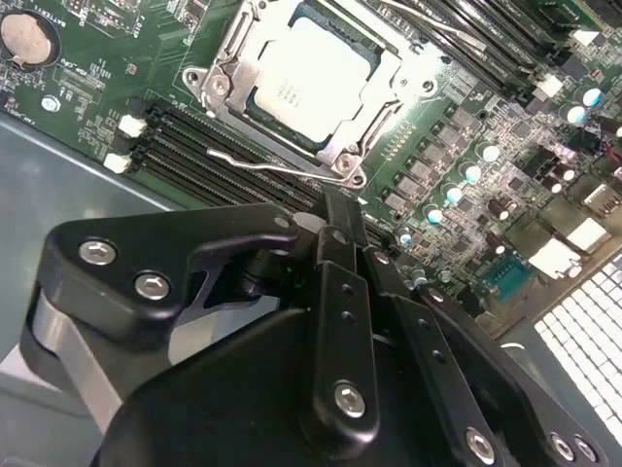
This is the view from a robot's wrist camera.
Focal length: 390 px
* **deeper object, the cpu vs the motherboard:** The motherboard.
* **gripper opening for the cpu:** 5 centimeters.
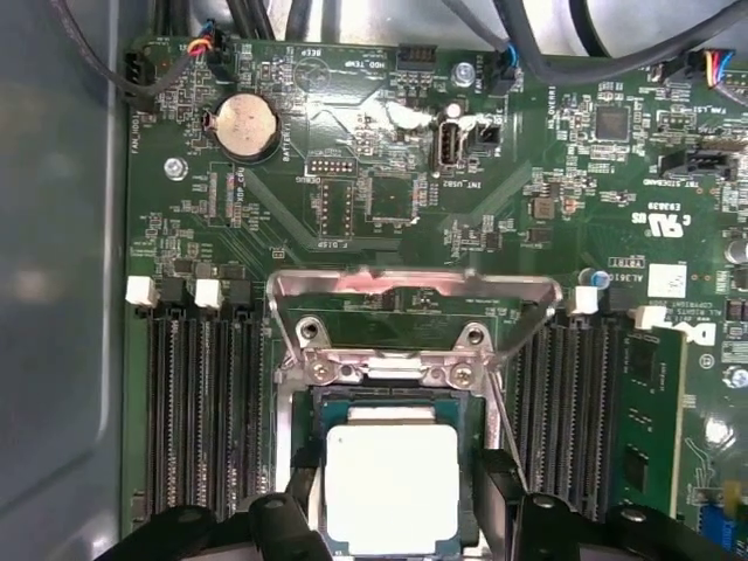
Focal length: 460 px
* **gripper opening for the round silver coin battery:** 2 centimeters.
